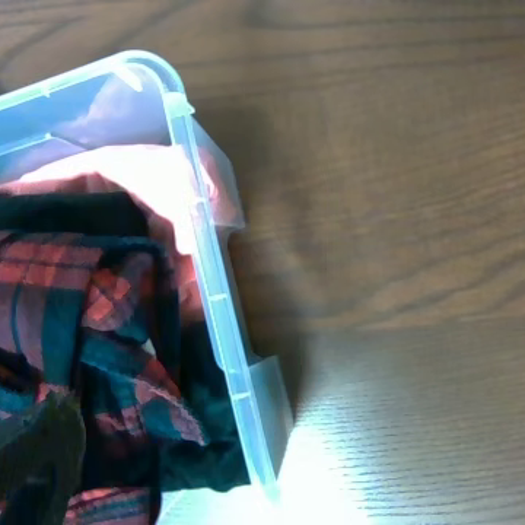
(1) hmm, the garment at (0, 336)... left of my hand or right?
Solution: Left
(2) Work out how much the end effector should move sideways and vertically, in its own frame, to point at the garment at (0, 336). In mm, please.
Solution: 158 mm to the left / 60 mm down
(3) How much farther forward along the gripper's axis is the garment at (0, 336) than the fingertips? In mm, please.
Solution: 123 mm
